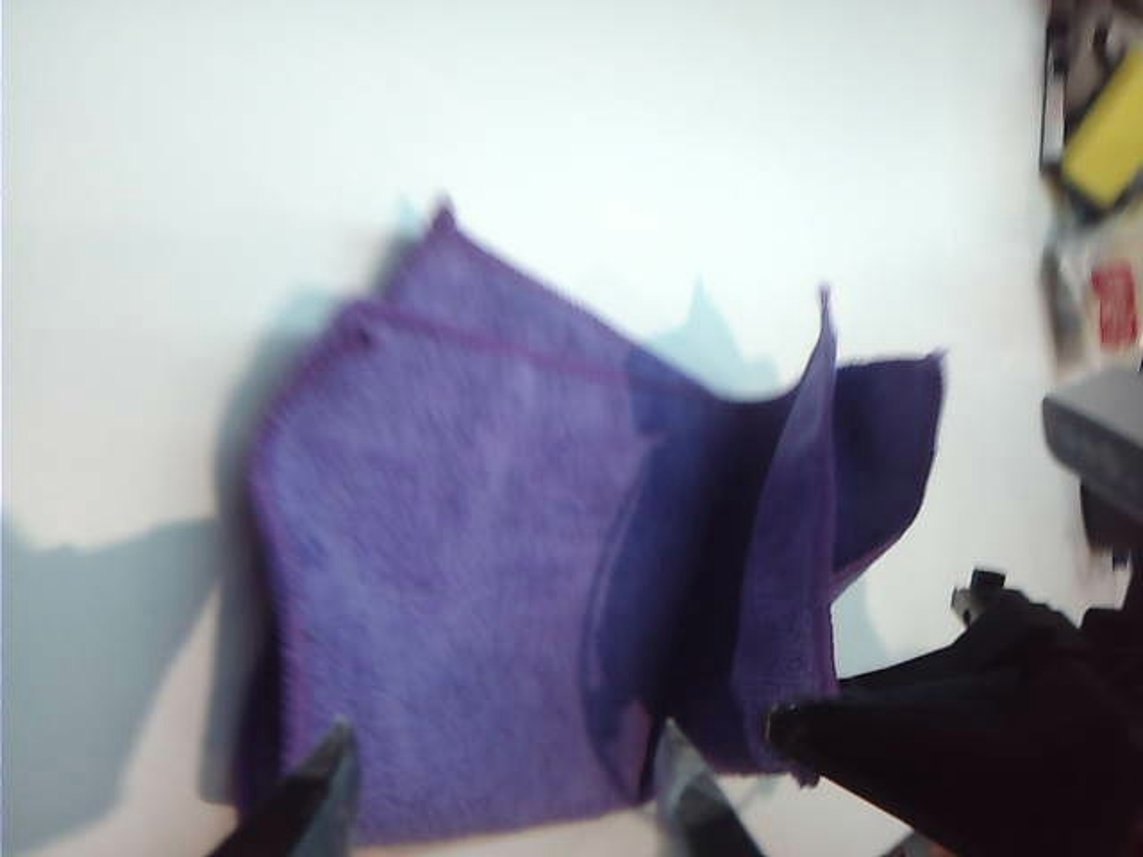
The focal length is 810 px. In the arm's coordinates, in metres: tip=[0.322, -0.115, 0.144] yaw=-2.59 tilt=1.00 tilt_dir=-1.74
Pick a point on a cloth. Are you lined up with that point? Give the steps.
Cloth: at (484, 572)
Going straight down, the gripper lands at: (154, 663)
Offset right in the image ≈ 0.074 m
Offset up in the image ≈ 0.021 m
Image right, in the arm's axes = (cos(yaw), sin(yaw)) = (cos(-2.59), sin(-2.59)) = (-0.852, -0.524)
Image up, in the arm's axes = (-sin(yaw), cos(yaw)) = (0.524, -0.852)
Move = offset right × image right + offset up × image up = 0.074 × (-0.852, -0.524) + 0.021 × (0.524, -0.852) = (-0.052, -0.057) m
New position = tip + move = (0.322, -0.115) + (-0.052, -0.057) = (0.270, -0.172) m
Length of the move = √((-0.052)² + (-0.057)²) = 0.077 m
Lined up (within 0.02 m)? 0.077 ≥ 0.02, so no
